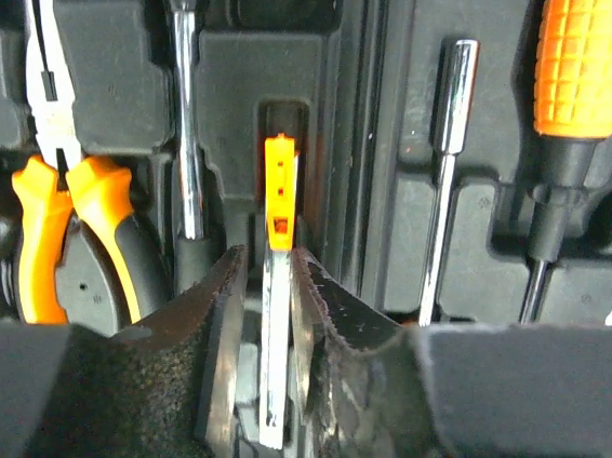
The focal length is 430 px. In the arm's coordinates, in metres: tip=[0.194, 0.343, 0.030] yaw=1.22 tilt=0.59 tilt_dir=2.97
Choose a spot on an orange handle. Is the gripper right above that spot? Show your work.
Orange handle: pixel (574, 50)
Spot straight below the gripper: (267, 256)
Gap right in the picture: about 0.086 m
Gap up in the picture: about 0.068 m
Picture right, in the arm's axes = (cos(yaw), sin(yaw)) = (cos(1.22), sin(1.22)) = (0.344, 0.939)
Picture up, in the arm's axes = (-sin(yaw), cos(yaw)) = (-0.939, 0.344)
Move = gap right * picture right + gap up * picture up = 0.086 * (0.344, 0.939) + 0.068 * (-0.939, 0.344) = (-0.034, 0.104) m
Goal = tip + move = (0.194, 0.343) + (-0.034, 0.104) = (0.160, 0.447) m
Distance to move = sqrt((-0.034)^2 + 0.104^2) = 0.109 m
Lined up (within 0.02 m)? 0.109 >= 0.02, so no
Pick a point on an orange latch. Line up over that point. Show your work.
Orange latch: pixel (281, 156)
Spot straight below the gripper: (267, 256)
Gap right in the picture: about 0.006 m
Gap up in the picture: about 0.037 m
Picture right, in the arm's axes = (cos(yaw), sin(yaw)) = (cos(1.22), sin(1.22)) = (0.344, 0.939)
Picture up, in the arm's axes = (-sin(yaw), cos(yaw)) = (-0.939, 0.344)
Move = gap right * picture right + gap up * picture up = 0.006 * (0.344, 0.939) + 0.037 * (-0.939, 0.344) = (-0.033, 0.018) m
Goal = tip + move = (0.194, 0.343) + (-0.033, 0.018) = (0.161, 0.361) m
Distance to move = sqrt((-0.033)^2 + 0.018^2) = 0.038 m
Lined up to begin with (within 0.02 m)? 0.038 >= 0.02, so no
